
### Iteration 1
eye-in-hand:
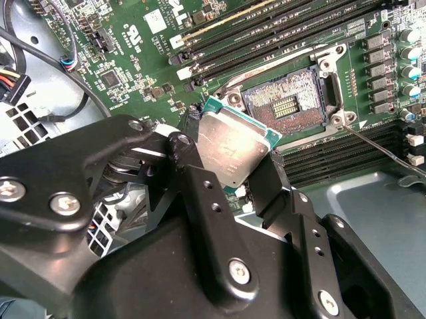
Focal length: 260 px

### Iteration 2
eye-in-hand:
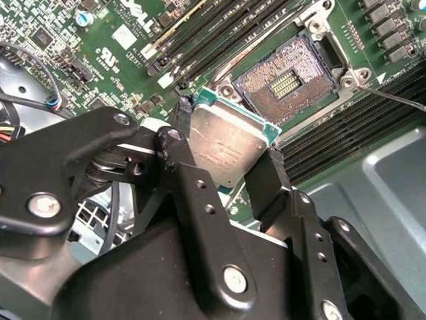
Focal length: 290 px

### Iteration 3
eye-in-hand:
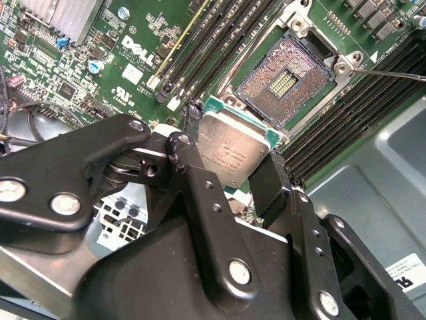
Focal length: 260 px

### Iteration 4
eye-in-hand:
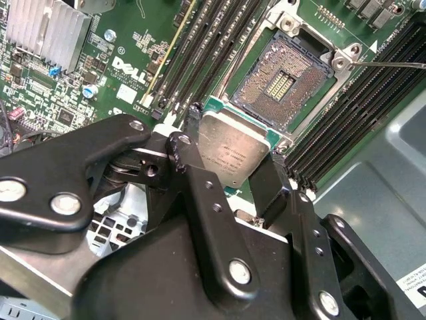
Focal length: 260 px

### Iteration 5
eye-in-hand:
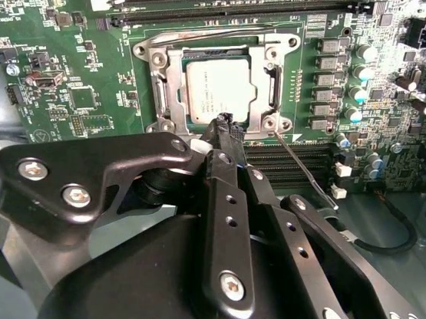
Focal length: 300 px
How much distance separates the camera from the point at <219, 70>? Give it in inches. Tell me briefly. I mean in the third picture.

7.8 inches from the camera.

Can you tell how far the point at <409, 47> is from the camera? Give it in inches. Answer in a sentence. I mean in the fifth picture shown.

The depth is 7.4 inches.

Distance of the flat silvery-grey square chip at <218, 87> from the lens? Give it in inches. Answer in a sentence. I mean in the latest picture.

The camera is 7.6 inches from the flat silvery-grey square chip at <218, 87>.

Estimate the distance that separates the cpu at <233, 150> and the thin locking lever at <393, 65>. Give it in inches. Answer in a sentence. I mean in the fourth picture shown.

The distance is about 4.1 inches.

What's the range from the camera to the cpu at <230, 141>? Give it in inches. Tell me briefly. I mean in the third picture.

5.7 inches or so.

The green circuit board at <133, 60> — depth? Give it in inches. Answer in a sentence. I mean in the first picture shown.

It's roughly 7.8 inches from the lens.

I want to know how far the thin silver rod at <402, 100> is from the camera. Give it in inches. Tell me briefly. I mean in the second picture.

About 7.1 inches.

